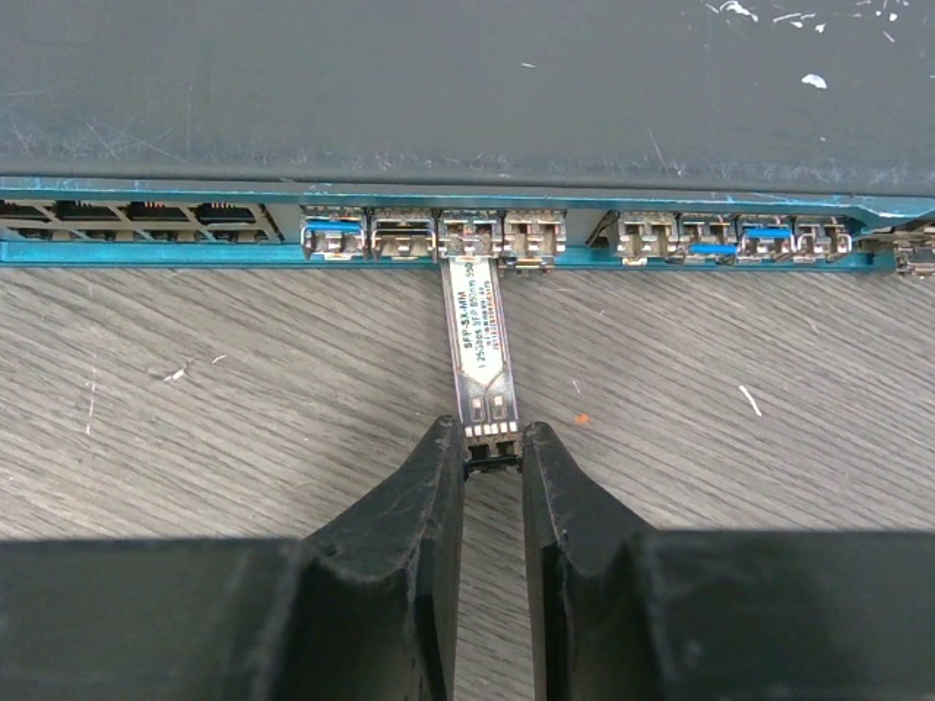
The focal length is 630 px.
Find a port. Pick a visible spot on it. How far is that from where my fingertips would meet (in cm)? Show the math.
Where the fingertips would meet: pixel (493, 434), depth ≈ 14.9 cm
Port: pixel (403, 227), depth ≈ 13.9 cm
Ahead = object depth − fingertip depth = 13.9 − 14.9 = -1.0 cm
Right of the fingertips ≈ -2.0 cm
Down from the fingertips ≈ -4.7 cm
Distance = √(ahead² + right² + down²) = √((-1.0)² + (-2.0)² + (-4.7)²) = 5.2 cm
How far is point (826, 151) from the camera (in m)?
0.139
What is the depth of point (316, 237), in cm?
13.6
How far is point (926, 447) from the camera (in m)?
0.178
